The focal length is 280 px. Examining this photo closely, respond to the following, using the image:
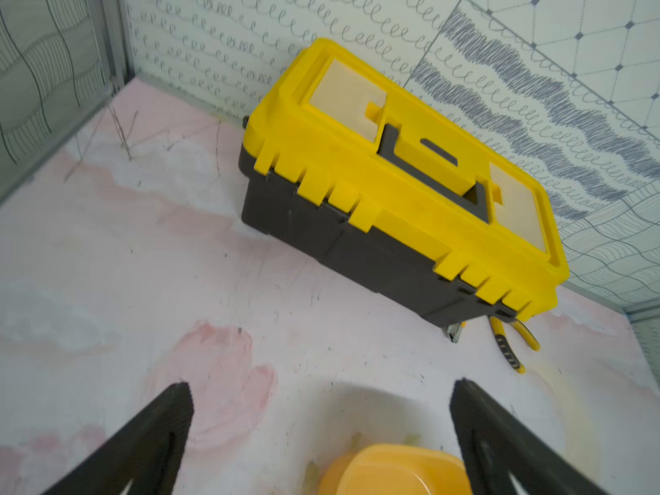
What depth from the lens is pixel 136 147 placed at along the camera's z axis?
0.350 metres

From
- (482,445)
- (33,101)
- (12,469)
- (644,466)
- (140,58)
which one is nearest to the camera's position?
(482,445)

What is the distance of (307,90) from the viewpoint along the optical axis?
0.786 ft

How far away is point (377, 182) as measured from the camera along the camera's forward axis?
242 mm

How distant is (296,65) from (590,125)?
39.2cm

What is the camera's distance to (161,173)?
1.139ft

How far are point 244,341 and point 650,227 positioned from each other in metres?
0.673

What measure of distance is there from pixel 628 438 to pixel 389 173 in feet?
1.984

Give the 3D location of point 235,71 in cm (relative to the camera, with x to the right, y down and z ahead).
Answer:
(-13.2, -23.0, 38.0)

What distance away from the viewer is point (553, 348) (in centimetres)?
50.0

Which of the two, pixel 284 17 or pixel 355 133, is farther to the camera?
pixel 284 17

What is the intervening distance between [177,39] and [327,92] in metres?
0.264

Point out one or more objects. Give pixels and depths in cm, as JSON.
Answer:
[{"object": "yellow-and-black toolbox", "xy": [401, 192], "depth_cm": 24.4}]

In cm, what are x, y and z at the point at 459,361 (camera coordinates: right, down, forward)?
(18.4, 15.2, 40.5)

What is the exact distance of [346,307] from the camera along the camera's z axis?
0.369 m

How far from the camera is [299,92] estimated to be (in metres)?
0.234

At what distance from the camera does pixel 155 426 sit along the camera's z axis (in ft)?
0.250

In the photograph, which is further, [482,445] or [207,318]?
[207,318]
